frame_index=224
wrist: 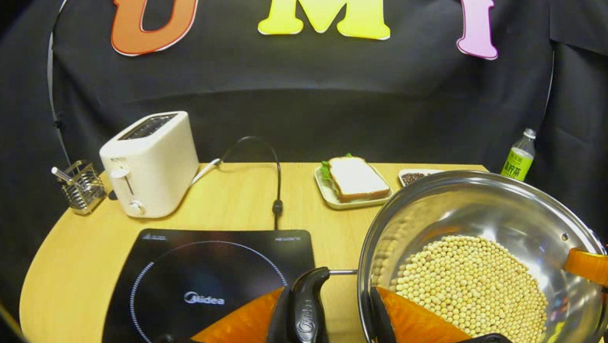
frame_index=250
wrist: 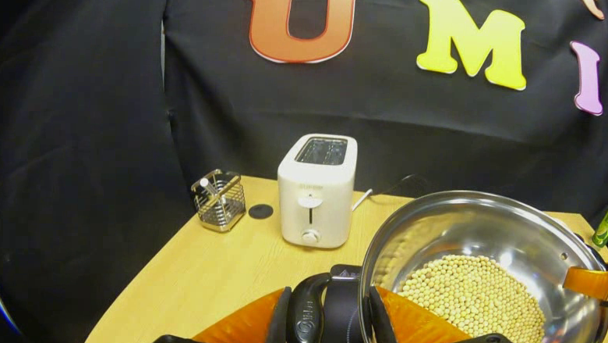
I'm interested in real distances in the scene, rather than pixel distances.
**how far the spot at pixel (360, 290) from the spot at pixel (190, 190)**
I'd say 31.9 in.

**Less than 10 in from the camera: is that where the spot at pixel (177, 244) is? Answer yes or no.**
No

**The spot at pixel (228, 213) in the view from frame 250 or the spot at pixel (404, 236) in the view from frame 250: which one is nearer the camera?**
Should be the spot at pixel (404, 236) in the view from frame 250.

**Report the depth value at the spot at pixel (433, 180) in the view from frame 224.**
About 8.3 in from the camera.

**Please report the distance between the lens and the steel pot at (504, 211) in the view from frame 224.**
The camera is 8.1 in from the steel pot at (504, 211) in the view from frame 224.

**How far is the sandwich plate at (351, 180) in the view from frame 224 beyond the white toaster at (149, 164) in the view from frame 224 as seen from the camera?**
Around 5.5 in deeper.

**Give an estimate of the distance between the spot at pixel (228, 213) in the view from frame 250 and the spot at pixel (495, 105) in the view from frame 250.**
Just about 30.5 in.

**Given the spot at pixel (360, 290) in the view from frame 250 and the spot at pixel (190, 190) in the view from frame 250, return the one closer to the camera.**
I'd say the spot at pixel (360, 290) in the view from frame 250.

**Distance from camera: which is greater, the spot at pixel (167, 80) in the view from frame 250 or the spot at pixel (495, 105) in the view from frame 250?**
That would be the spot at pixel (167, 80) in the view from frame 250.

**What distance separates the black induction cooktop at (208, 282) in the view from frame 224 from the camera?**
About 10.3 in.

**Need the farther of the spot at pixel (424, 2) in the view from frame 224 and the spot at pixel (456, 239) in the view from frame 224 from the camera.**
The spot at pixel (424, 2) in the view from frame 224 is further away.

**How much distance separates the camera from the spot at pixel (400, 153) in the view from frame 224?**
The camera is 30.8 in from the spot at pixel (400, 153) in the view from frame 224.

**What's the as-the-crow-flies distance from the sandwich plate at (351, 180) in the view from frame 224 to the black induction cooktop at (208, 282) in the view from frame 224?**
About 14.0 in, straight-line.

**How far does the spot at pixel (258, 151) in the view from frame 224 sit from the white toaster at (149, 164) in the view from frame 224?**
They're about 15.5 in apart.

